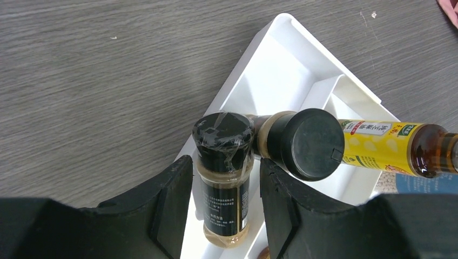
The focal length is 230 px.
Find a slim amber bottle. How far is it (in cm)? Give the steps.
Pixel: (411, 148)
Edges: (397, 173), (399, 122)
Size in pixels = √((399 - 397)² + (173 - 122)²) = 51 px
Physical size ≈ 3.7 cm
Depth = focal length × physical size / size in pixels = 230 × 3.7 / 51 = 16.7 cm
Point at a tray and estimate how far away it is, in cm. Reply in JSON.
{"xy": [288, 76], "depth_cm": 23.6}
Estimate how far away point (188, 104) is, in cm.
20.9
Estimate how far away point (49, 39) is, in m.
0.173
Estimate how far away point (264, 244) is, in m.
0.236
